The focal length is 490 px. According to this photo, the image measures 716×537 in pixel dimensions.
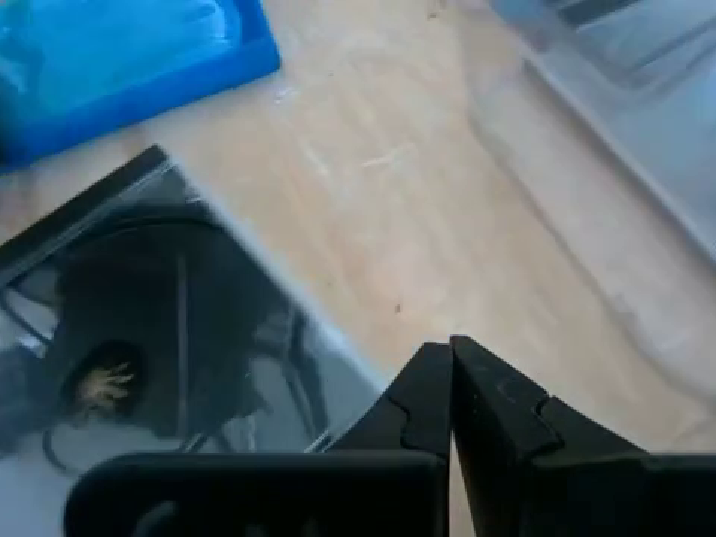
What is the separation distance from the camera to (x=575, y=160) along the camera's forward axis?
6.38 inches

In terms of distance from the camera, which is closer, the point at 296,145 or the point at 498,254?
the point at 498,254

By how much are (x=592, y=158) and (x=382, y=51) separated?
109 mm

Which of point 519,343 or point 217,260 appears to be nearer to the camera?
point 519,343

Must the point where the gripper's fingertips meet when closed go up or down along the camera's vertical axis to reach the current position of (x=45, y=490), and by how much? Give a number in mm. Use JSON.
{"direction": "down", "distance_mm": 44}

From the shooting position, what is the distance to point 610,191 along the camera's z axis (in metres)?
0.152

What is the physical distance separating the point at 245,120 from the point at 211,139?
0.017 m

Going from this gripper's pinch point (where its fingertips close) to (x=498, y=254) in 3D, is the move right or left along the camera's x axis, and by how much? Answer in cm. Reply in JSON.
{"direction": "right", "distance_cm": 2.4}

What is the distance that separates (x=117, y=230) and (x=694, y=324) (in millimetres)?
199

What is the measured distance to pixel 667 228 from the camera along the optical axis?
14.0 centimetres

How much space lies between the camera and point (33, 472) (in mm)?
150

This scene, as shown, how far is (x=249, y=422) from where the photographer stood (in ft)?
0.458

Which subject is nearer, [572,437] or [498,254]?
[572,437]

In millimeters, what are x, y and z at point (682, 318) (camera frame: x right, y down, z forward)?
(90, 14, 125)

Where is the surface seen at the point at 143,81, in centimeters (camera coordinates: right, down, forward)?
(-9.3, -8.2, 22.0)

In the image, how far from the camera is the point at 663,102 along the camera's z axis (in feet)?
0.537

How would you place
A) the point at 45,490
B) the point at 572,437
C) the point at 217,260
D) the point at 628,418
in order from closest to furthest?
1. the point at 572,437
2. the point at 628,418
3. the point at 45,490
4. the point at 217,260

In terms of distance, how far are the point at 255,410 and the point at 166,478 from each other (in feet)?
0.356

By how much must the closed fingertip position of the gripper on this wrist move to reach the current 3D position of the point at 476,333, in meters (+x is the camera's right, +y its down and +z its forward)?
(0.014, 0.000, 0.031)

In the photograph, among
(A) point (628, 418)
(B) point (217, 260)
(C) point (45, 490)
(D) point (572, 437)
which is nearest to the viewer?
(D) point (572, 437)

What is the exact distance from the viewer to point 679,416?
0.113m

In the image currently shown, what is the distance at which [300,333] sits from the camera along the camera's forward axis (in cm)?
15.2

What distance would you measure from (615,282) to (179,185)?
0.165 metres

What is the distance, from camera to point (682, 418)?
0.113 meters

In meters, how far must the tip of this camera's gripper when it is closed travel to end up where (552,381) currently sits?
0.038

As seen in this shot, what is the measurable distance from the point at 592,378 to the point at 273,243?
0.112 meters

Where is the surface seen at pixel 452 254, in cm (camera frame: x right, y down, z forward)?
(3.1, -0.5, 15.4)
